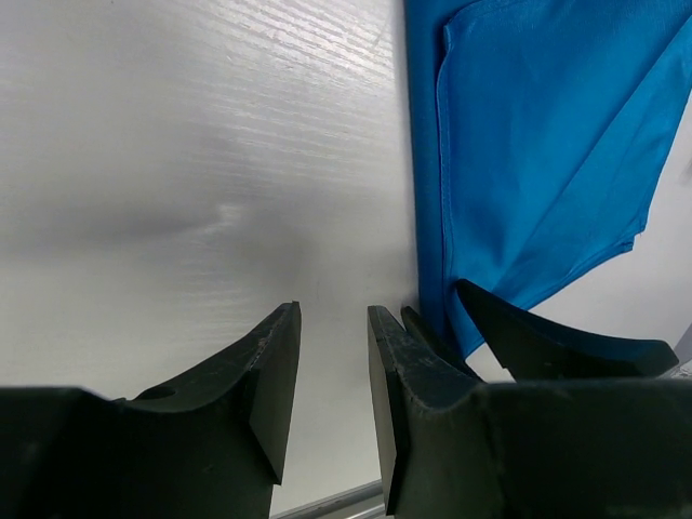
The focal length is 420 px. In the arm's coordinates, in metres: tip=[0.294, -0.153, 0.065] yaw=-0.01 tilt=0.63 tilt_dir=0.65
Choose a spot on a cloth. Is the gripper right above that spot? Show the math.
Cloth: at (551, 119)
Going straight down, the gripper lands at: (272, 247)
Offset right in the image ≈ 0.173 m
Offset up in the image ≈ 0.041 m
Image right, in the arm's axes = (cos(yaw), sin(yaw)) = (cos(-0.01), sin(-0.01)) = (1.000, -0.010)
Image up, in the arm's axes = (-sin(yaw), cos(yaw)) = (0.010, 1.000)
Move = offset right · image right + offset up · image up = 0.173 · (1.000, -0.010) + 0.041 · (0.010, 1.000) = (0.173, 0.039) m
Target = tip + move = (0.294, -0.153) + (0.173, 0.039) = (0.467, -0.114) m
Distance to move = √(0.173² + 0.039²) = 0.177 m
Lined up (within 0.02 m)? 0.177 ≥ 0.02, so no
